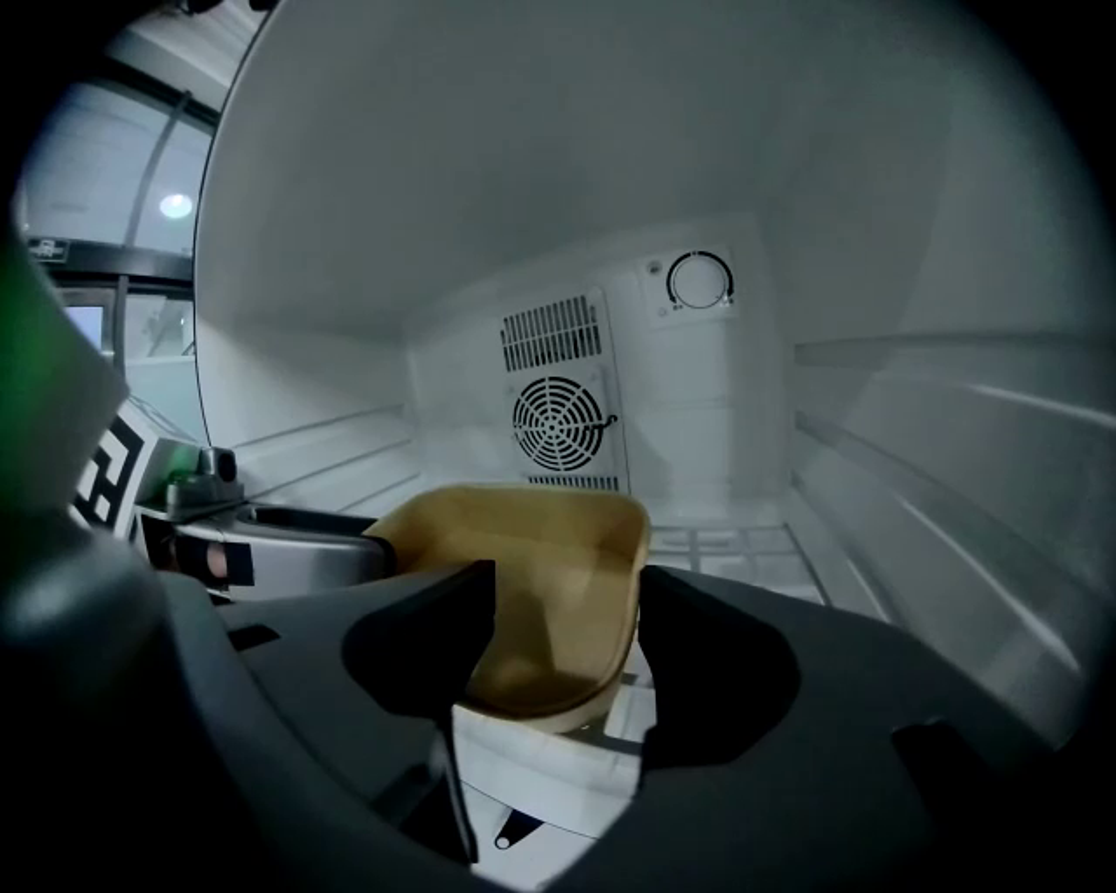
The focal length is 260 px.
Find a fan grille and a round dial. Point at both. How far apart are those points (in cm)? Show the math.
Fan grille: at (562, 417), depth ≈ 20.7 cm
Round dial: at (698, 278), depth ≈ 15.2 cm
Offset across the image ≈ 13.2 cm
Depth offset = 20.7 - 15.2 = 5.5 cm
Distance = √(offset across the image² + depth offset²) = √(13.2² + 5.5²) = 14.3 cm
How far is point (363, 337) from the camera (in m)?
0.221
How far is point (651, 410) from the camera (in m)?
0.192
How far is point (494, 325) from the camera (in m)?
0.224
